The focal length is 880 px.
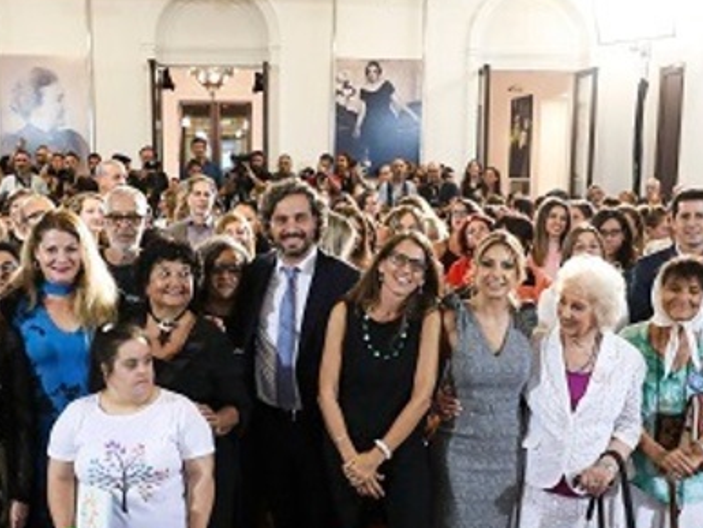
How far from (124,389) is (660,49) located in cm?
1289

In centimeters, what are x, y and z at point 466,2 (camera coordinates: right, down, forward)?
(188, -432, 1492)

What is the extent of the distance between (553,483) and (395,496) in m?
0.59

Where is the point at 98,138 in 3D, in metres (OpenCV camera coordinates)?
(-4.22, -2.06, 14.52)

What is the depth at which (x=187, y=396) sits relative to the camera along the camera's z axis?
3.04 m

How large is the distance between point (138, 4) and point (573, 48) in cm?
741

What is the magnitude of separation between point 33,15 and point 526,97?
8.49m

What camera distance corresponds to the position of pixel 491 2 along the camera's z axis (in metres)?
15.0

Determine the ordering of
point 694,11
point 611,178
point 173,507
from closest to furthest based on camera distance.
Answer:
point 173,507 < point 694,11 < point 611,178

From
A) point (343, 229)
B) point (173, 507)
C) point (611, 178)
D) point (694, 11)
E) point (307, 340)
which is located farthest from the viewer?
point (611, 178)

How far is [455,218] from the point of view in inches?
292

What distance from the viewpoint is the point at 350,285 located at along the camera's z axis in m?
3.52

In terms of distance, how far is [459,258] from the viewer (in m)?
6.03

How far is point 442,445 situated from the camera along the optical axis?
3.38 m

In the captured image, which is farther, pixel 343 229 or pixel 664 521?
pixel 343 229

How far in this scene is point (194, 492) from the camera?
2887 millimetres

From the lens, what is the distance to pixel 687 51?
1301 cm

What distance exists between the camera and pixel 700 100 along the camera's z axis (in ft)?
41.3

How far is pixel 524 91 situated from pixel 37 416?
47.1 ft

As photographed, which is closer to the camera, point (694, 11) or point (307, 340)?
point (307, 340)

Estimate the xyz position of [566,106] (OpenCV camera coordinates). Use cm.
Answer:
(386, -284, 1632)

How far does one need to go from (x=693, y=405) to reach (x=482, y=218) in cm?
290

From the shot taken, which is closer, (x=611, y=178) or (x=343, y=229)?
(x=343, y=229)
